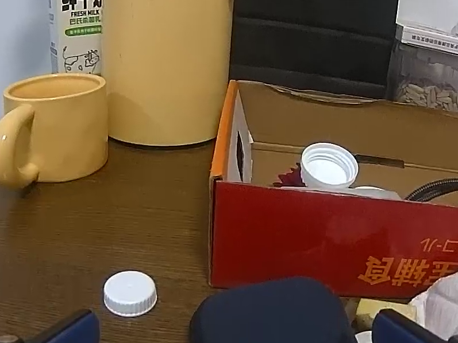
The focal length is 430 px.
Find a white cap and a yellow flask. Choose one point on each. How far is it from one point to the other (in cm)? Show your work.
White cap: at (130, 292), depth ≈ 22.3 cm
Yellow flask: at (170, 25), depth ≈ 36.8 cm
Offset across the image ≈ 21.4 cm
Depth offset = 36.8 - 22.3 = 14.5 cm
Distance = √(offset across the image² + depth offset²) = √(21.4² + 14.5²) = 25.8 cm
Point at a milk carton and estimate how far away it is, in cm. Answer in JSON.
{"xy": [75, 8], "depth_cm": 44.4}
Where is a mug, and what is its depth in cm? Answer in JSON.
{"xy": [55, 137], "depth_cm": 32.6}
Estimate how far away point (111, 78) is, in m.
0.401
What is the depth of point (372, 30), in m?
0.487
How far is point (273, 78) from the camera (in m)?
0.534
